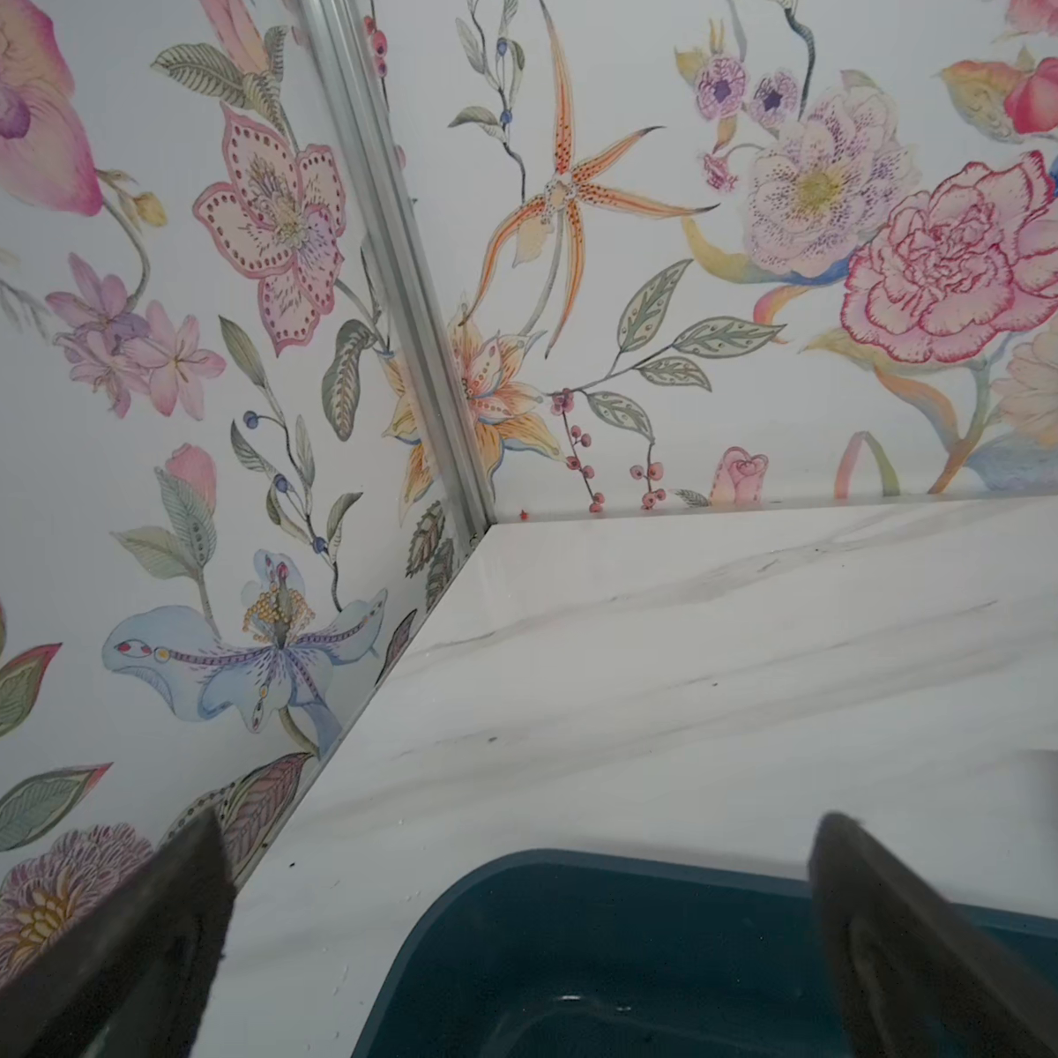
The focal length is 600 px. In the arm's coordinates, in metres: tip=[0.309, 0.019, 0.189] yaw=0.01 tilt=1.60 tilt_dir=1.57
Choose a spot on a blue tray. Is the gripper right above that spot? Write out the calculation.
Blue tray: pixel (573, 953)
Going straight down, the gripper lands: below the picture
Error right in the picture: about -0.012 m
Error up in the picture: about 0.078 m
Picture right, in the arm's axes = (cos(yaw), sin(yaw)) = (cos(0.01), sin(0.01)) = (1.000, 0.010)
Picture up, in the arm's axes = (-sin(yaw), cos(yaw)) = (-0.010, 1.000)
Move = error right * picture right + error up * picture up = -0.012 * (1.000, 0.010) + 0.078 * (-0.010, 1.000) = (-0.013, 0.078) m
New position = tip + move = (0.309, 0.019) + (-0.013, 0.078) = (0.296, 0.097) m
Length of the move = sqrt((-0.013)^2 + 0.078^2) = 0.079 m
Lined up (within 0.02 m)? 0.079 >= 0.02, so no
